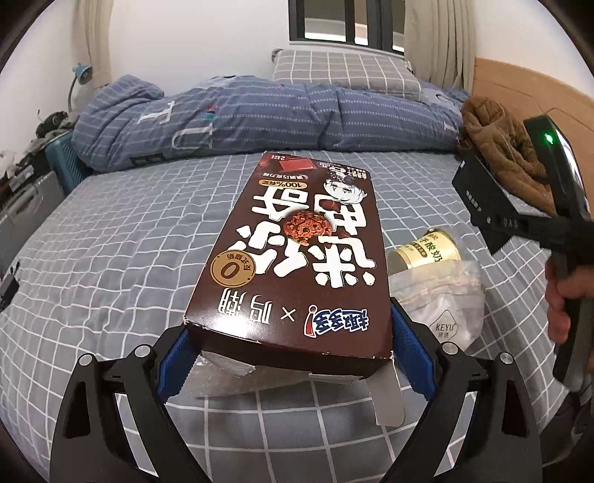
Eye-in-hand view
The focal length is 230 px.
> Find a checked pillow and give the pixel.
(345, 71)
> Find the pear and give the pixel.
can't see any pear
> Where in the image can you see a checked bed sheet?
(111, 260)
